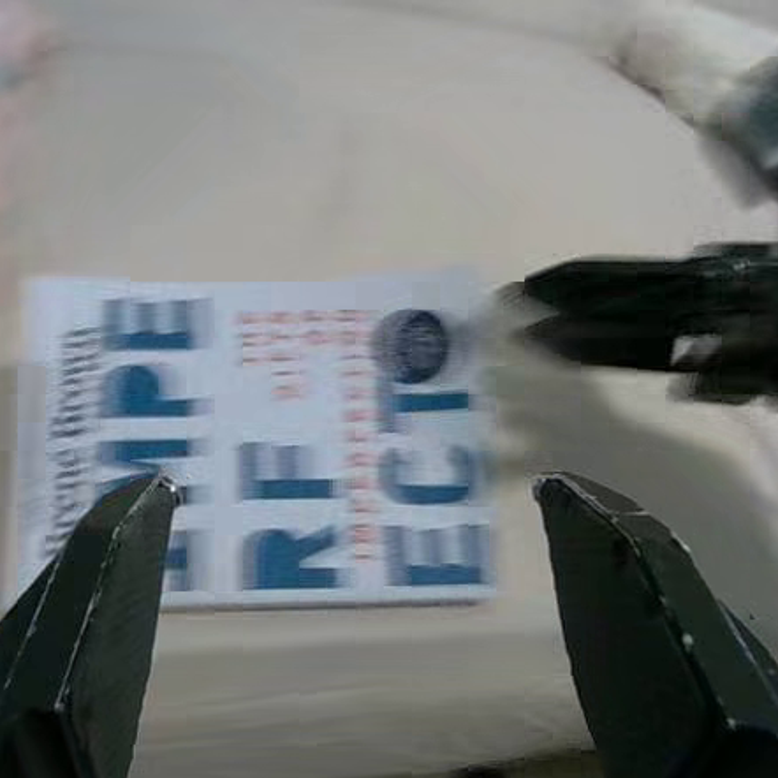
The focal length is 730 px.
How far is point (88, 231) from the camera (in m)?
0.451
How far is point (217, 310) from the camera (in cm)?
32.6
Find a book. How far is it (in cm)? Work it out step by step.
Position in the image: (266, 432)
Edges: (17, 445), (487, 437)
Span in pixels = sqrt((487 - 17)^2 + (445 - 437)^2) = 470 px
Actual span ≈ 20.3 cm
Depth = focal length * actual span / span in pixels = 730 * 20.3 / 470 = 31.5 cm
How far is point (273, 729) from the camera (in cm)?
29.8
